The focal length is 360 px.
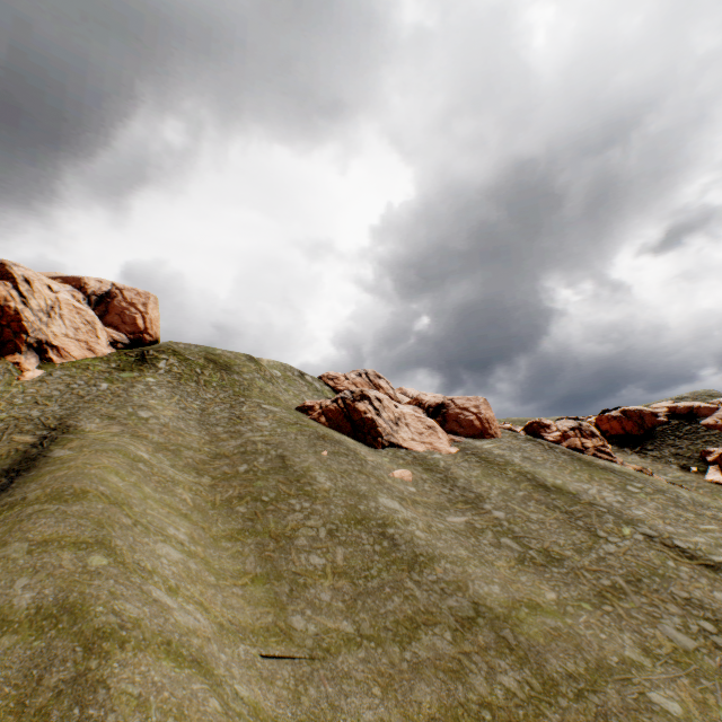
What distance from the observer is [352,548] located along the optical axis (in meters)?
19.4

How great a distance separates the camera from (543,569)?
69.4 feet

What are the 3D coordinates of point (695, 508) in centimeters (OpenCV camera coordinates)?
(2796, 1230, 3017)

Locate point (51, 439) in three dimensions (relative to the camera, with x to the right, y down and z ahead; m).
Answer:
(-19.42, 4.92, 22.64)

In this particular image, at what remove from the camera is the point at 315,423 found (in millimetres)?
38531

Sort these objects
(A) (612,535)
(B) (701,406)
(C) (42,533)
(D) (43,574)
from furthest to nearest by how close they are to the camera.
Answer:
(B) (701,406), (A) (612,535), (C) (42,533), (D) (43,574)

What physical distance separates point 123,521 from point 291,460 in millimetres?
14323

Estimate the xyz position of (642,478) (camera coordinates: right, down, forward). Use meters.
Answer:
(27.26, 11.42, 34.97)

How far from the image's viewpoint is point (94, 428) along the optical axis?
26.1 meters

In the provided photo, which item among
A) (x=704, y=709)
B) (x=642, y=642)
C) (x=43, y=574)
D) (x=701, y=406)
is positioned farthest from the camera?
(x=701, y=406)

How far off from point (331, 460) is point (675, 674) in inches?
860

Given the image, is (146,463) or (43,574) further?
(146,463)

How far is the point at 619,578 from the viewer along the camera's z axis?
68.2 feet

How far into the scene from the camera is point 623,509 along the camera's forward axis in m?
27.8

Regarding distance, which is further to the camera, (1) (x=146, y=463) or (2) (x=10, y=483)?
(1) (x=146, y=463)

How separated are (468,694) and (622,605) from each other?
37.4 ft

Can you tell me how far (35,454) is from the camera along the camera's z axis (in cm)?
2056

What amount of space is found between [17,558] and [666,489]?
45.1m

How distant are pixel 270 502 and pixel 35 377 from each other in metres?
28.6

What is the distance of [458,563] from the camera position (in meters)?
19.7

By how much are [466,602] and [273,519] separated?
1096 centimetres

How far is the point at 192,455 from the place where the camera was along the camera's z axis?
26.6 meters
